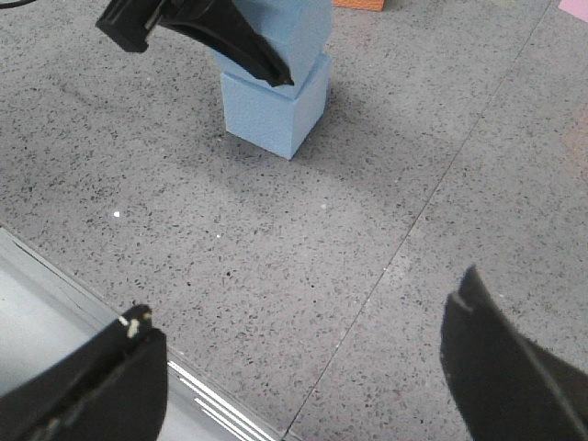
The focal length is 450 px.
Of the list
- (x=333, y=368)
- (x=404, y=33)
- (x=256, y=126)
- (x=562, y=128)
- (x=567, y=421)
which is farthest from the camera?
(x=404, y=33)

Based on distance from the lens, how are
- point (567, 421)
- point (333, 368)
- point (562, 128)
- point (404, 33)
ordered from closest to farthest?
point (567, 421)
point (333, 368)
point (562, 128)
point (404, 33)

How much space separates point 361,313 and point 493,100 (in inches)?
9.46

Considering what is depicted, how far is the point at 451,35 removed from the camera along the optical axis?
45.1 cm

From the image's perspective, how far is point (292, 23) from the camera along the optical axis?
256 millimetres

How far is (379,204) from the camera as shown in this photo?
340 mm

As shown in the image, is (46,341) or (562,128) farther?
(562,128)

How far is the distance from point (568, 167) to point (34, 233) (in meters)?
0.406

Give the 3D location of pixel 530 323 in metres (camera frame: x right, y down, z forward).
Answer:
(0.156, 0.074, 0.298)

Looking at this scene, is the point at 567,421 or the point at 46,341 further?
the point at 46,341

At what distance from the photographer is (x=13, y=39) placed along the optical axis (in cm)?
40.8

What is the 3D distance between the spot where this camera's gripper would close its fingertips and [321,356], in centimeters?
17.2

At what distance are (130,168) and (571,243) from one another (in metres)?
0.330

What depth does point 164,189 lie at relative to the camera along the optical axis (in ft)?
1.100

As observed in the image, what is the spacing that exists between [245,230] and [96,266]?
101mm

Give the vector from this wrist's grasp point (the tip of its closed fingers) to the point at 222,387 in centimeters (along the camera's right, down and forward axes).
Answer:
(-4.3, 7.2, 15.0)

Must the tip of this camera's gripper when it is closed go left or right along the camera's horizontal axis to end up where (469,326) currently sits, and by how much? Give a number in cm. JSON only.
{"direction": "right", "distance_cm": 3.5}

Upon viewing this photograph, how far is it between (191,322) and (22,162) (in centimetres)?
18.2

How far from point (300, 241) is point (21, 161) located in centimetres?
21.7

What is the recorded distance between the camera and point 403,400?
268 mm

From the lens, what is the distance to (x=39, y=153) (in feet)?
1.130

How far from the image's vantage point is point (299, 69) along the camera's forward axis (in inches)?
11.31

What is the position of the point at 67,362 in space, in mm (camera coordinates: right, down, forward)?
(-42, 29, 86)

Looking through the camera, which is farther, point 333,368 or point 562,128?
point 562,128

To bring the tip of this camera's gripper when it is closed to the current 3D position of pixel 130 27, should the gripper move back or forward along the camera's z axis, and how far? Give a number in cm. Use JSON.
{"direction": "forward", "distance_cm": 9.7}

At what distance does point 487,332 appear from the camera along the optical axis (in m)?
0.092

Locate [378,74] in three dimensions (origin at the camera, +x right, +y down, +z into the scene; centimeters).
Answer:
(8.0, -12.3, 41.5)
